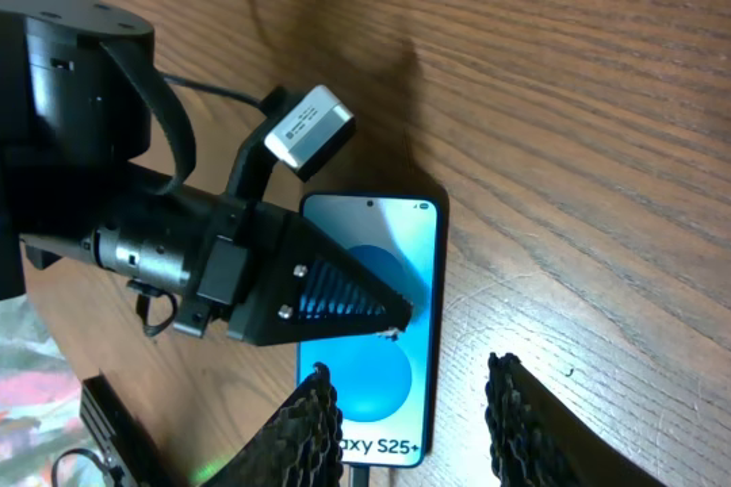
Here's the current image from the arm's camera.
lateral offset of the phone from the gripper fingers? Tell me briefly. It comes to 1.0 centimetres left.
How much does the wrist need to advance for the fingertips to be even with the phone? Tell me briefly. I'd say 14.9 centimetres.
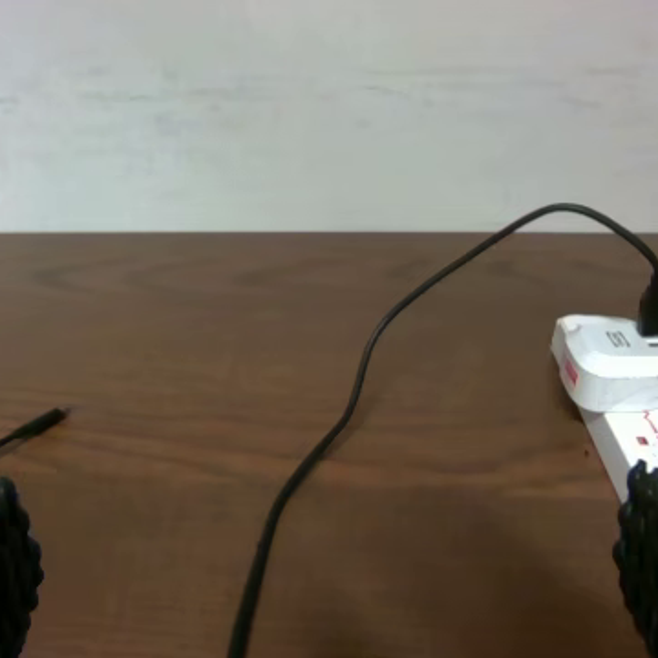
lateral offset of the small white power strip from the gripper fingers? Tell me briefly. It comes to 16.6 centimetres right.
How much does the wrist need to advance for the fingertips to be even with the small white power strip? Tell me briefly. I'd say 20.2 centimetres.
